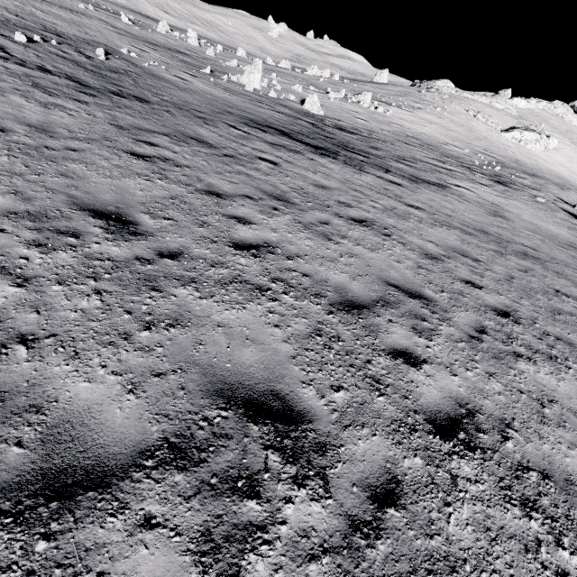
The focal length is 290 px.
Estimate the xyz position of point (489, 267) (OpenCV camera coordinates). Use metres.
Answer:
(5.90, -0.62, 8.49)

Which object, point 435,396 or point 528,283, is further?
point 528,283

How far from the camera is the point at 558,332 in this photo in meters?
6.55

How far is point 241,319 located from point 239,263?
129 cm

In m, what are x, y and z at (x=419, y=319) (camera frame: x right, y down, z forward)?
(2.38, 0.56, 5.23)

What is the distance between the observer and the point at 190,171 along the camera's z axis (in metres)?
7.21

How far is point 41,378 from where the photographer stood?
262 centimetres

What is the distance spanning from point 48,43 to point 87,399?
19.0 meters

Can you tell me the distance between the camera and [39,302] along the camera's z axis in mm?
3199

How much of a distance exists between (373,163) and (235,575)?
1667 cm

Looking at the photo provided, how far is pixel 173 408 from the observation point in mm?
2768

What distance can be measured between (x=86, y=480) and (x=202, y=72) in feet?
89.2

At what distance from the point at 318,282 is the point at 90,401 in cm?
363

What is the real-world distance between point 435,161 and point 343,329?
23.7 metres

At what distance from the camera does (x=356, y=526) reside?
2492 mm

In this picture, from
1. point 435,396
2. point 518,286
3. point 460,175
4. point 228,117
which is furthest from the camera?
point 460,175

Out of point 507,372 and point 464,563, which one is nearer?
point 464,563

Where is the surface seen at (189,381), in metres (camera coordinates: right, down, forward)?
(-1.03, 0.98, 3.02)

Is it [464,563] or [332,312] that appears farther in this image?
[332,312]

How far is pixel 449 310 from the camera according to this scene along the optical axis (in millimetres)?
5805

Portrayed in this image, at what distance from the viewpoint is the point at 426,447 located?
329 centimetres

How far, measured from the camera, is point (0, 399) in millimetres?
2402

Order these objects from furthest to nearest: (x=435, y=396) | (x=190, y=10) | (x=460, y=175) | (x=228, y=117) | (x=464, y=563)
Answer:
(x=190, y=10) → (x=460, y=175) → (x=228, y=117) → (x=435, y=396) → (x=464, y=563)
